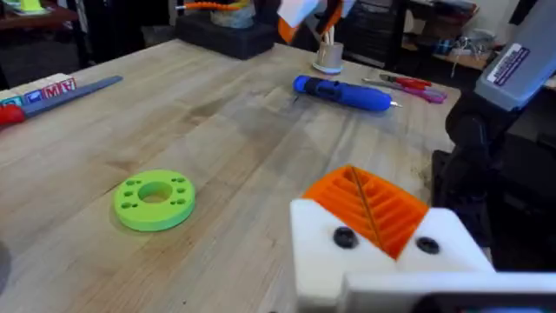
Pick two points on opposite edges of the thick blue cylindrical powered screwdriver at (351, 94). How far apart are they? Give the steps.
True span: about 24.0 cm
Endpoints: (293, 83), (398, 104)
Span in pixels = sqrt((398 - 293)^2 + (104 - 83)^2) = 107 px
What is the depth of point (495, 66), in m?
0.36
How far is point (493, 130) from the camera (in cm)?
38.3
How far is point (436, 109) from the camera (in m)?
0.72
